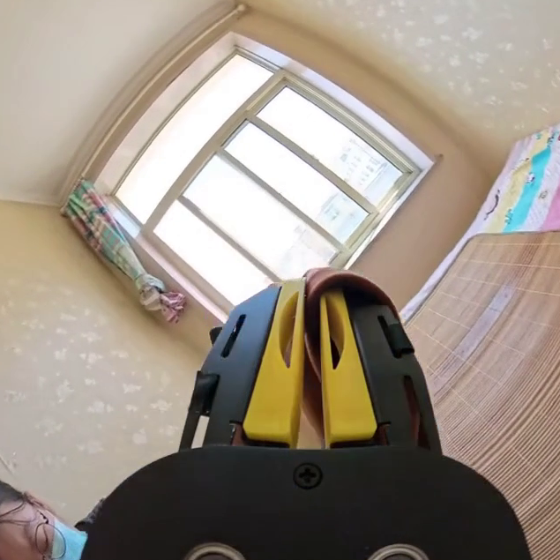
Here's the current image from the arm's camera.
How far does the camera sit from the spot at column 132, row 361? Answer in m. A rough figure will do.
Answer:
1.3
Let me know whether the spot at column 220, row 158 is farther from the camera than 1 meter.
Answer:
yes
Please verify whether the lens is less than 0.7 meters from the spot at column 339, row 100.
Answer:
no
